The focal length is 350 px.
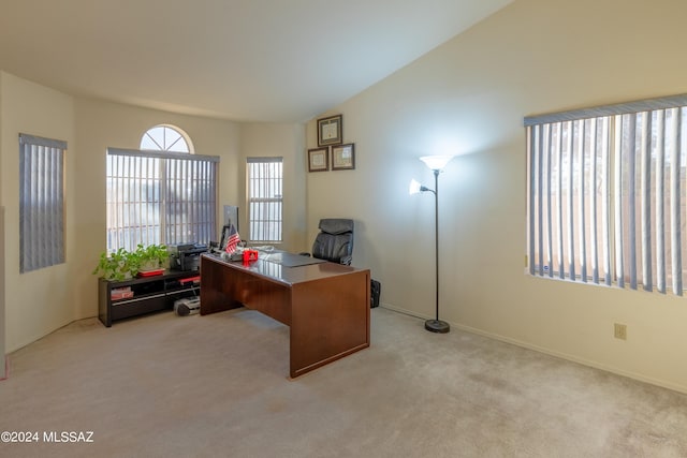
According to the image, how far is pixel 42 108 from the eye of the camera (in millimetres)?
3137

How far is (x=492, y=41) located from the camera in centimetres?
307

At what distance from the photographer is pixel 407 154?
3785mm

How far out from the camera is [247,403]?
2139 millimetres

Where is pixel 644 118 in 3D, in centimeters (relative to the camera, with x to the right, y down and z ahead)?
(205, -75, 236)

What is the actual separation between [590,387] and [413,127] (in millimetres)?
2712

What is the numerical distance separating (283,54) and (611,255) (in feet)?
10.2

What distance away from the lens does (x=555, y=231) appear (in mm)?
2811

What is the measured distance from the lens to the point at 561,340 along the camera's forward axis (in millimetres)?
2773

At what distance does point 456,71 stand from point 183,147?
10.9 ft

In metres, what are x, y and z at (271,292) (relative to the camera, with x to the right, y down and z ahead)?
(-0.58, 0.50, 2.76)

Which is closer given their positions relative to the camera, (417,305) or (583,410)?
(583,410)

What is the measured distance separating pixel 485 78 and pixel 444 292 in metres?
2.05

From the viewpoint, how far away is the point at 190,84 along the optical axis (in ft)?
11.1

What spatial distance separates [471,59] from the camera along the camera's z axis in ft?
10.6

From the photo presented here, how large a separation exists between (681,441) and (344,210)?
3462 millimetres

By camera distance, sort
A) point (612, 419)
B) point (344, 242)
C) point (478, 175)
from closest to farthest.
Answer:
point (612, 419)
point (478, 175)
point (344, 242)

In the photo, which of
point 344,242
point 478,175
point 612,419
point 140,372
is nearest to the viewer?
point 612,419

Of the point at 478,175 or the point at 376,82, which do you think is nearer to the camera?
the point at 478,175

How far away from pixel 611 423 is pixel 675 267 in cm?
114

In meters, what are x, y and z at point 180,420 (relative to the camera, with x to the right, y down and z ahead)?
(-0.92, 1.08, 1.96)

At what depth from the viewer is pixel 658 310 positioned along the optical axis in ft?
7.77

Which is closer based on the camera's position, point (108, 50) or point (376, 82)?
point (108, 50)
